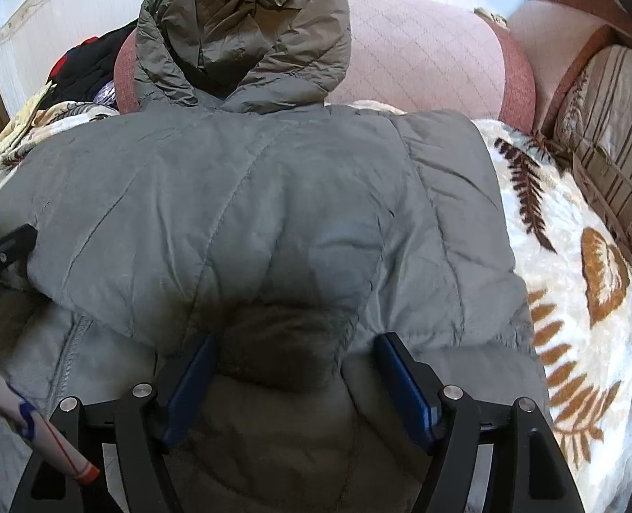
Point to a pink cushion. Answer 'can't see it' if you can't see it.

(428, 51)

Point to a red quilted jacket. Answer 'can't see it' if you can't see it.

can't see it

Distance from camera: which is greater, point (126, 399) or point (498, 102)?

point (498, 102)

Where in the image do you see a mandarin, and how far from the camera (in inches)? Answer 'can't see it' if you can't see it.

can't see it

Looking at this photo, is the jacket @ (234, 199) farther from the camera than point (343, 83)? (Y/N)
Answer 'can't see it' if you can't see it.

N

